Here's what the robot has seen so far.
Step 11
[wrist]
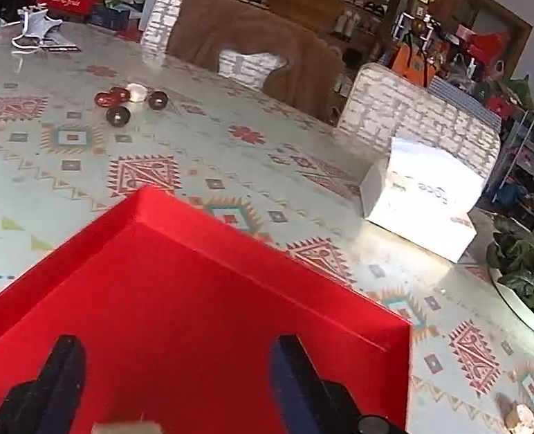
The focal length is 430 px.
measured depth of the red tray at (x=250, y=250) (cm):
30.5
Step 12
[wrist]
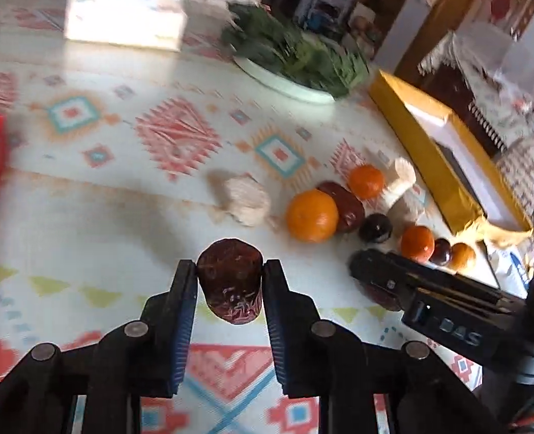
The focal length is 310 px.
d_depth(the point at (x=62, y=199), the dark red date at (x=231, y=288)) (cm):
5.0
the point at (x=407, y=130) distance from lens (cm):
40.1
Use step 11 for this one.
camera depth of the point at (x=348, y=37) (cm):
327.1
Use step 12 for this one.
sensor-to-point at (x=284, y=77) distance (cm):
34.4
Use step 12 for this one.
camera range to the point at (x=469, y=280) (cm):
19.6
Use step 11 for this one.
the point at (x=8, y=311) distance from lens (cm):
19.3
